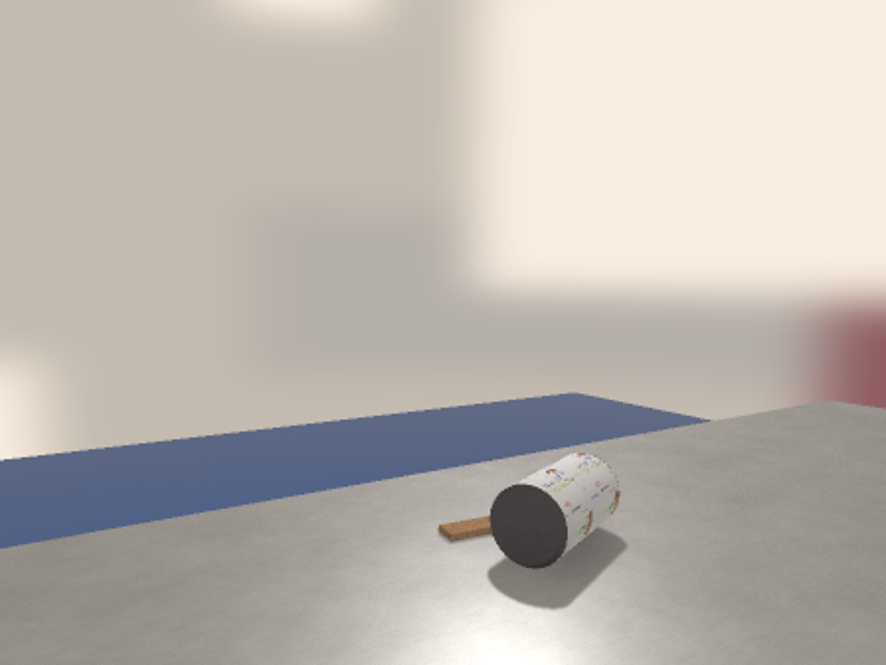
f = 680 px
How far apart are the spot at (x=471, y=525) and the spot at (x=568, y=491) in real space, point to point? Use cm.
10.7

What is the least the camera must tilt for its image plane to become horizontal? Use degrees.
85

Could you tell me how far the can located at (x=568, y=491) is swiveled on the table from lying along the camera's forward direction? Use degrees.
34

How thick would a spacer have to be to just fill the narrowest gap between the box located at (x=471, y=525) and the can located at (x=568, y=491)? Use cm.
2.5

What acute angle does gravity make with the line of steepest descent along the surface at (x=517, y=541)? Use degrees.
0

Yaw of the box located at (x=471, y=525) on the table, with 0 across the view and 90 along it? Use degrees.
27

